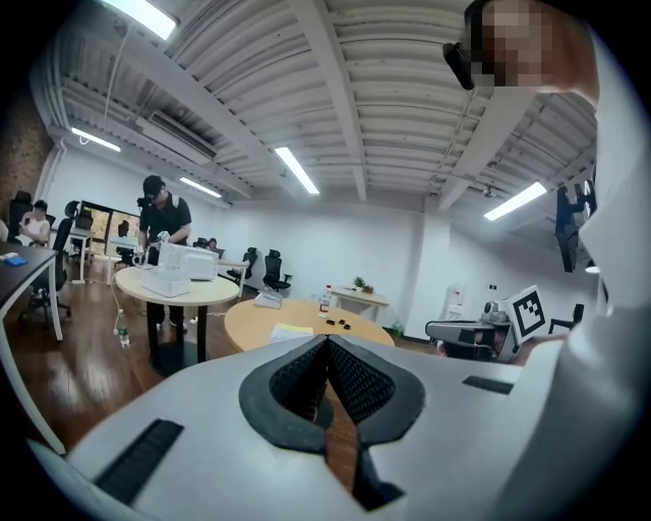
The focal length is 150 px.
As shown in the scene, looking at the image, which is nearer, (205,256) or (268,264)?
(205,256)

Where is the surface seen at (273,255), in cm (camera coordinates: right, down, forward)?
(-129.1, -12.3, 359.5)

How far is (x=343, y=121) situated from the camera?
136.5 cm

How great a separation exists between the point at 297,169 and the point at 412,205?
244.8 cm

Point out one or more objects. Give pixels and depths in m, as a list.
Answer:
- book (291, 333): 0.668 m

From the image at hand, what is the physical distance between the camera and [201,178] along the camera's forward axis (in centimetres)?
358.9

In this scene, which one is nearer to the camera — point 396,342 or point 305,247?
point 396,342

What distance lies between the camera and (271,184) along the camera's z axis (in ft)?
12.917

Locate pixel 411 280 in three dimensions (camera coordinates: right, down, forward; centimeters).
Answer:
(172.9, 39.5, 290.0)

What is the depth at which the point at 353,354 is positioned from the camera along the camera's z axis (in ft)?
0.256

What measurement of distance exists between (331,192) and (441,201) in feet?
7.830

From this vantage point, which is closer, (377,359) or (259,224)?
(377,359)

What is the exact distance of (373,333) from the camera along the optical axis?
2.978 ft

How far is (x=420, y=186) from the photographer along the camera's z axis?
2621 millimetres

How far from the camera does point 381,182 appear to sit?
2.874m

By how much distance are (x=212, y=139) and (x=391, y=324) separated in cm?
517.4

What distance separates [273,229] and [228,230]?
6.041 feet

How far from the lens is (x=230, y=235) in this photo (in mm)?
4402
